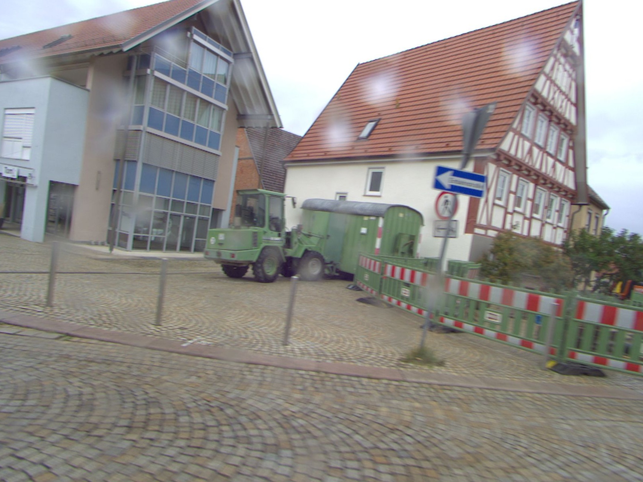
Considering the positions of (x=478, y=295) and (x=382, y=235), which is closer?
(x=478, y=295)

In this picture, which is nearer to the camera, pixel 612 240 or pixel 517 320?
pixel 517 320

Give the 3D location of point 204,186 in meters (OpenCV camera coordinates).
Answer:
(-7.03, -3.12, 24.00)

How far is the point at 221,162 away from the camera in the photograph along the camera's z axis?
27.7m

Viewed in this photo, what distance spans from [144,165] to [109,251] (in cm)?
453

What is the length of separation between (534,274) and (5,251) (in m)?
17.2

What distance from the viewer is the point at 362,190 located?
18067 mm

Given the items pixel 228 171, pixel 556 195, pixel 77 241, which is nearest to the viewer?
pixel 556 195

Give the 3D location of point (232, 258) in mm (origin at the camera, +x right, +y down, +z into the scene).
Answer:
(-2385, 462, 10723)

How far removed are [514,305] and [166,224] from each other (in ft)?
81.3

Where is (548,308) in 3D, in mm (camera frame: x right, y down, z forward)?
(3370, 968, 5823)

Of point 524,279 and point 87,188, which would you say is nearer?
point 524,279

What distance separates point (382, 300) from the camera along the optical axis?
30.3ft

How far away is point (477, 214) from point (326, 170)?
8.43 m

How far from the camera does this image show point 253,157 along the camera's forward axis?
38.4m

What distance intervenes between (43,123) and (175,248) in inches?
375

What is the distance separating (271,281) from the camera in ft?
37.0

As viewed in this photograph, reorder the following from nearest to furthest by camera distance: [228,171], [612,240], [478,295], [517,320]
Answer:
[478,295]
[517,320]
[612,240]
[228,171]

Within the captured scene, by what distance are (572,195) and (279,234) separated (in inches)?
623

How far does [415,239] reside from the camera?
43.4 ft

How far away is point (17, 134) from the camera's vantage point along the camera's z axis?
66.4 ft

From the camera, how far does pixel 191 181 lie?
23.1 m

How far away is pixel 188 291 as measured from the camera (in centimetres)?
878
